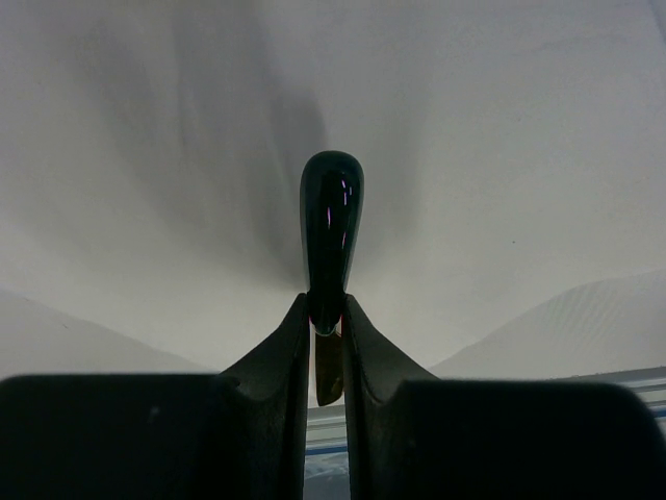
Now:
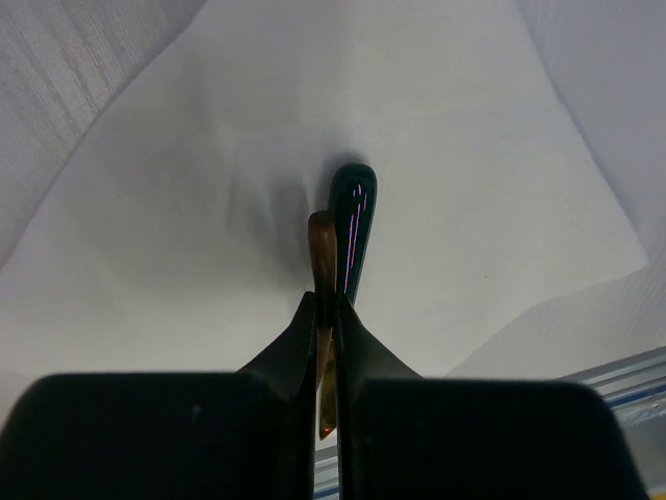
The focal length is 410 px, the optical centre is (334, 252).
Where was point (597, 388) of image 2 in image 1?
[640, 393]
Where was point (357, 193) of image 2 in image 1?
moved
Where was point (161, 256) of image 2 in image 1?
[91, 171]
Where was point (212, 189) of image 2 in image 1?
[134, 89]
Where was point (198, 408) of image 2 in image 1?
on the gripper
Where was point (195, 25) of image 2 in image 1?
out of view
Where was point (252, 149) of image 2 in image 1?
[173, 37]
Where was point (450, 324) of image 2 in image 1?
[452, 295]
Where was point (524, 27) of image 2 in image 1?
out of view
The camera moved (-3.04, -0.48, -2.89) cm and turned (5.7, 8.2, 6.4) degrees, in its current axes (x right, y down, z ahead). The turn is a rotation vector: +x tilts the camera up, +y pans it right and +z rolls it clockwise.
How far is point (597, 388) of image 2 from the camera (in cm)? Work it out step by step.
Match in image 1: (640, 393)
Lens distortion: small
Corrected for the turn = (640, 393) rotated by (-5.7, -8.2, -6.4) degrees = (580, 394)
Parallax in x = 580 − 597 = -17 px
Pixels from centre = 580 − 334 = 246 px
Depth = (focal length × move right − pixels from centre × move ahead) / parallax = (410 × (-3.04) − 246 × (-2.89)) / (-17) = (-1246.4 − (-710.94)) / (-17) = -535.46 / (-17) = 31.5 cm
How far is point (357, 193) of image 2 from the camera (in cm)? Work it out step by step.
Match in image 1: it moved, so can't triangulate
Depth ≈ 12.7 cm
